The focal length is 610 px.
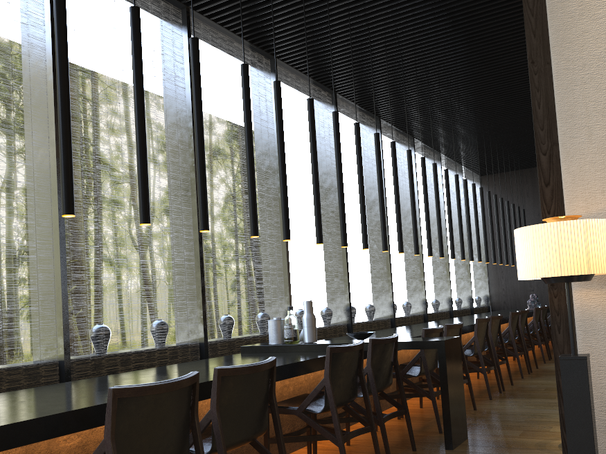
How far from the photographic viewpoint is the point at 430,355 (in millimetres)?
4951

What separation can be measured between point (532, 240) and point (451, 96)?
694cm

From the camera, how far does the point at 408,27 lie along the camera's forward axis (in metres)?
6.66

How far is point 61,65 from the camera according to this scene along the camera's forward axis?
10.2 feet

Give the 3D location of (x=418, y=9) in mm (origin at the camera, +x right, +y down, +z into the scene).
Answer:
(1158, -2170, 6277)

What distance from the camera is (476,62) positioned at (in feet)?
25.3

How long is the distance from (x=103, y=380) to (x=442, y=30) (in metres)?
5.17

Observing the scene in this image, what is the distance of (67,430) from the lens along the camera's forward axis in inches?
95.5

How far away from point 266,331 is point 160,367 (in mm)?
2372

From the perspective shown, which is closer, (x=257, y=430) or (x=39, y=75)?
(x=257, y=430)

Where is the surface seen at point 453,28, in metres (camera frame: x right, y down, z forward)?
(1.62, -2.13, 6.72)

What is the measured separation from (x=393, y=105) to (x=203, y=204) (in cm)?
593

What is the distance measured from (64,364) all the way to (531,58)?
3.50m

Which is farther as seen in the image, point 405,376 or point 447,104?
point 447,104

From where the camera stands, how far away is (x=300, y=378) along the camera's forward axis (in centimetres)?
460

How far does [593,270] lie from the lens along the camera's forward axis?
2.27m

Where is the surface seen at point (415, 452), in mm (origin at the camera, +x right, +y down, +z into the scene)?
(784, 1565, 4154)

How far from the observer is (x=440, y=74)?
8051 mm

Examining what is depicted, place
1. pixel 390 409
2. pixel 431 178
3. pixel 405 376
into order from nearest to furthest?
1. pixel 405 376
2. pixel 390 409
3. pixel 431 178

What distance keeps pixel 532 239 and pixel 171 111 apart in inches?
169

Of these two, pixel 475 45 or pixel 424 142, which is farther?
pixel 424 142

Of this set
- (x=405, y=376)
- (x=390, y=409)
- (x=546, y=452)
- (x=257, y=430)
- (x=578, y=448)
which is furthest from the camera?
(x=390, y=409)

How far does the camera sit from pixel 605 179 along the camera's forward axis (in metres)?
2.68
